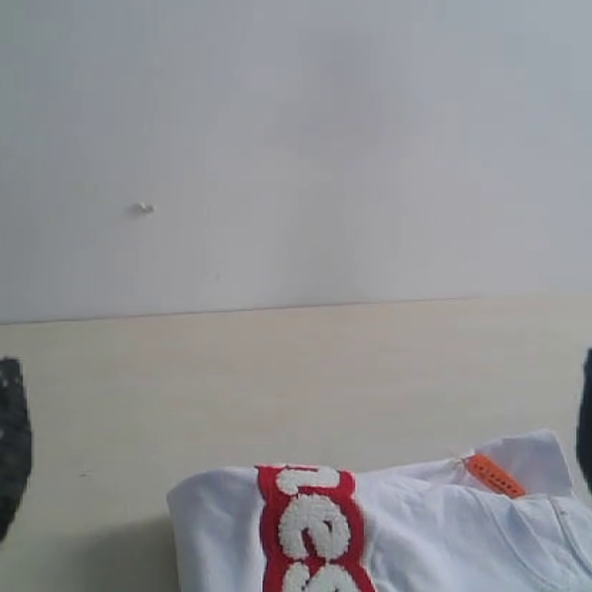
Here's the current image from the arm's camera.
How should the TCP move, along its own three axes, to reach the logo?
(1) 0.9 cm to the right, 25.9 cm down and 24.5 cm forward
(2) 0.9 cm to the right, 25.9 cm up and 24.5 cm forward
1
